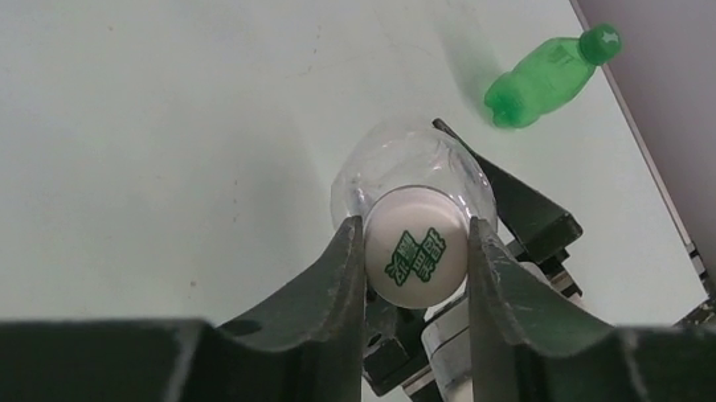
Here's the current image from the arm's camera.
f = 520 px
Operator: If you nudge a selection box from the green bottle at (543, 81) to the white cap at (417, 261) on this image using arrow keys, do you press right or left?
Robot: Left.
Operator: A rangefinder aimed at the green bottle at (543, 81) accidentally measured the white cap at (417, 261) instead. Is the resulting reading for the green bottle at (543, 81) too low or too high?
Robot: Too low.
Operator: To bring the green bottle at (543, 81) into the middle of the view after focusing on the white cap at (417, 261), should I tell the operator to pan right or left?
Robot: Right.
